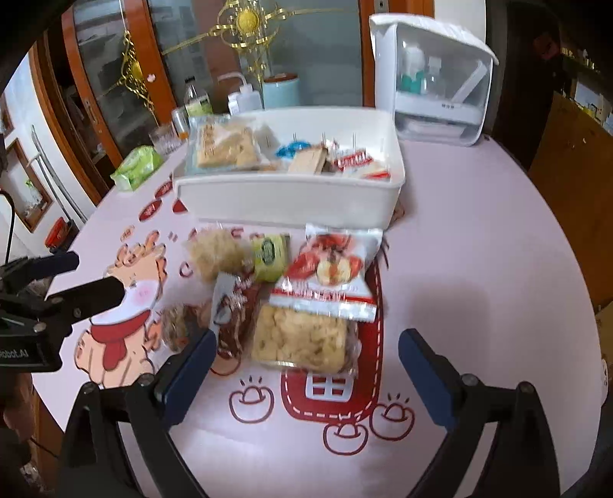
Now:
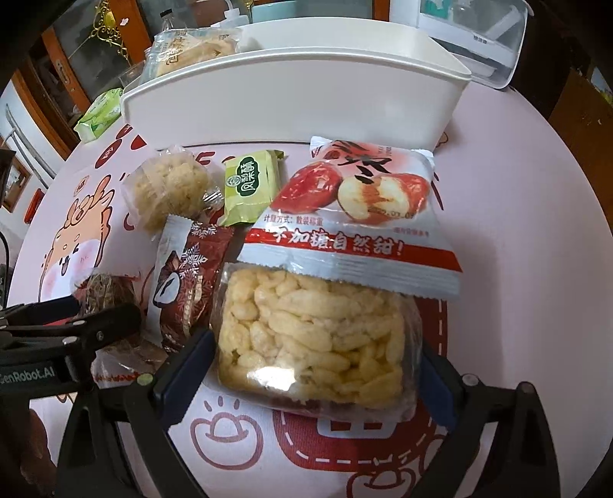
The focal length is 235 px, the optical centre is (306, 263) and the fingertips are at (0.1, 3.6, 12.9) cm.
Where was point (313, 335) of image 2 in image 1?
[301, 333]
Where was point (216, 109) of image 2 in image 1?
[245, 203]
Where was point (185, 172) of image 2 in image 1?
[230, 247]
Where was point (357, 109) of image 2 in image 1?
[333, 208]
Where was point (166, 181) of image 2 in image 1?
[217, 251]
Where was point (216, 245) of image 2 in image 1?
[252, 292]
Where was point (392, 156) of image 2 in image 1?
[348, 244]
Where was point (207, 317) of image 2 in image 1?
[248, 328]
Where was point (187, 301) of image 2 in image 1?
[237, 322]
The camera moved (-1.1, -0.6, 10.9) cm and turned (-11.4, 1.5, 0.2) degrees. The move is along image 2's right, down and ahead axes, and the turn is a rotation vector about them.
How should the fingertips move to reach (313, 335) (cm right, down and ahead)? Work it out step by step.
Same point in image 1: (301, 333)
Lens distortion: too large to triangulate
Estimated depth: about 8.8 cm
Right of the camera = (x - centre x) * depth / focal length = (313 - 306) * 8.8 / 235 = 0.3 cm
Down from the camera = (y - centre y) * depth / focal length = (335 - 263) * 8.8 / 235 = 2.7 cm
Offset = (right, down, depth) - fingertips = (0.3, 2.7, 8.8) - (0.1, 3.6, 12.9) = (0.2, -0.9, -4.1) cm
Would the fingertips close on that exact spot? no
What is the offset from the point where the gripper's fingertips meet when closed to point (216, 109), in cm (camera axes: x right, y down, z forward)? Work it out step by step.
Same point in image 1: (245, 203)
Lens distortion: too large to triangulate
Estimated depth: about 14.3 cm
Right of the camera: about -7.0 cm
Down from the camera: about -11.9 cm
Offset = (right, down, depth) - fingertips = (-7.0, -11.9, 14.3) - (0.1, 3.6, 12.9) = (-7.1, -15.5, 1.4) cm
Would the fingertips close on that exact spot? no
